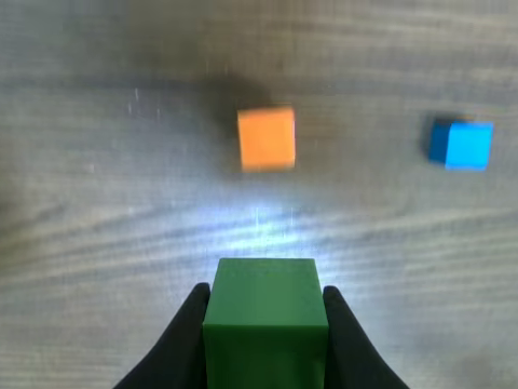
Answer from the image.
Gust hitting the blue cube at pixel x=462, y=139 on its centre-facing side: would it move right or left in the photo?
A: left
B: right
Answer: B
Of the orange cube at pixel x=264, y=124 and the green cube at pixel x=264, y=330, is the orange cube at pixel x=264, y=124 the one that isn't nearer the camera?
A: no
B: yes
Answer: B
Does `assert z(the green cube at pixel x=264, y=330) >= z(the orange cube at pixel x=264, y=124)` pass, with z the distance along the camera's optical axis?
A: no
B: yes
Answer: A
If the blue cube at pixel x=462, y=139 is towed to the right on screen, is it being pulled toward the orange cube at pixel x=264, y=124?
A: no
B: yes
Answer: A
